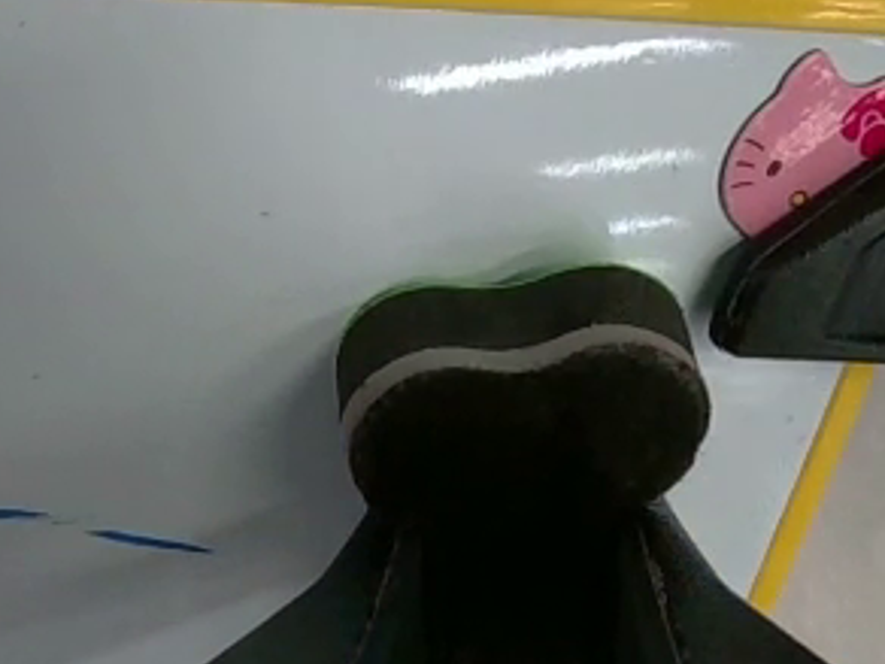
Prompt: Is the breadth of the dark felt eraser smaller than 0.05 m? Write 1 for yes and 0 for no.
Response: 1

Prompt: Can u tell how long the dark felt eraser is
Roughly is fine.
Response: 0.04 m end to end.

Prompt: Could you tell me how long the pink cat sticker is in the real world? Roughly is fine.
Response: That's around 0.02 m.

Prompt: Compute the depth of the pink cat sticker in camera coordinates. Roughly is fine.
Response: It's roughly 0.14 m from the lens.

